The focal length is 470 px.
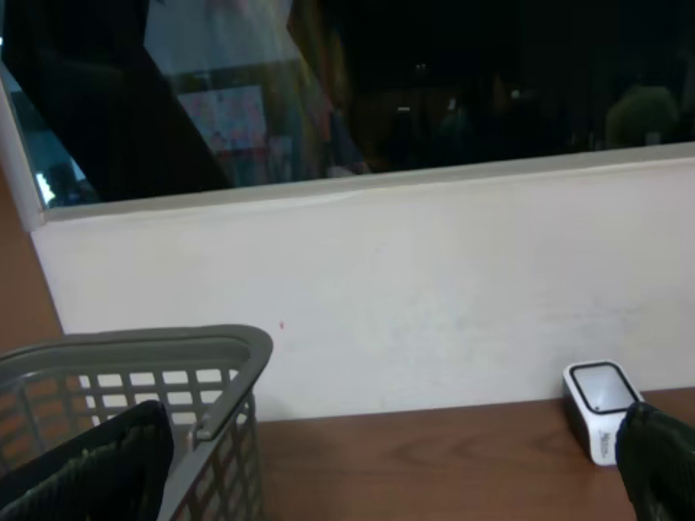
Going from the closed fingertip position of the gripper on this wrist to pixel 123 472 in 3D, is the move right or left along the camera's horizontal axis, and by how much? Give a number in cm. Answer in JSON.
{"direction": "left", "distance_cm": 4.7}

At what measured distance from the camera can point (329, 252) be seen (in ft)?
2.258

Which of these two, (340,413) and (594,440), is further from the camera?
(340,413)

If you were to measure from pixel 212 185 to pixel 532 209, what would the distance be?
1.535 feet

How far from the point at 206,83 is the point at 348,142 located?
0.703ft

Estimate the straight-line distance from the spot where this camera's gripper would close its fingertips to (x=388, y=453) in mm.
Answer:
613

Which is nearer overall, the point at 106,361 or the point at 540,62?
the point at 106,361

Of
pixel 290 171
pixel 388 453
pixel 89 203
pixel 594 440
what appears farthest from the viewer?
pixel 89 203

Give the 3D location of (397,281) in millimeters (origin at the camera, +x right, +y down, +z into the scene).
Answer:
(75, 31, 690)

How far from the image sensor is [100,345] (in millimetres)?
478

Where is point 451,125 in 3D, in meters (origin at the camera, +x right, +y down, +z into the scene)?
(0.148, -0.192, 0.656)

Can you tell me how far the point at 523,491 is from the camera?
55.6cm

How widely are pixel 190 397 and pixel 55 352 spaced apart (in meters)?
0.137

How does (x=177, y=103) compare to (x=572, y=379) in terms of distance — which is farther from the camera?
(x=177, y=103)

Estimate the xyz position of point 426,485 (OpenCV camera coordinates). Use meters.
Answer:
(0.101, 0.288, 0.591)

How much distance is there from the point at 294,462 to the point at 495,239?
42.7cm

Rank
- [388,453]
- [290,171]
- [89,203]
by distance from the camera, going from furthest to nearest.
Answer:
[89,203]
[290,171]
[388,453]

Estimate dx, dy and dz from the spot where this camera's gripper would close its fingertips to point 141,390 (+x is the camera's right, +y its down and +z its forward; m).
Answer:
(-0.211, 0.095, 0.388)

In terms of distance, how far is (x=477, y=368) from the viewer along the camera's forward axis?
71.6cm

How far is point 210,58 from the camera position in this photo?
668 millimetres

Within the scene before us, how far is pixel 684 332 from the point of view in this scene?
66.6 cm

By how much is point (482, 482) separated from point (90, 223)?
0.653 metres

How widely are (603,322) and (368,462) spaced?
40.2 centimetres

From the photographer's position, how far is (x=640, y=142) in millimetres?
632

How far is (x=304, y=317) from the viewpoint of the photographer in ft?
2.367

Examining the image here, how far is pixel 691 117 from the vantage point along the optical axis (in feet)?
2.017

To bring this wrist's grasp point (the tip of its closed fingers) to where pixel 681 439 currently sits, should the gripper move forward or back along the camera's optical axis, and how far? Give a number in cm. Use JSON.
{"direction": "back", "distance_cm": 2.3}
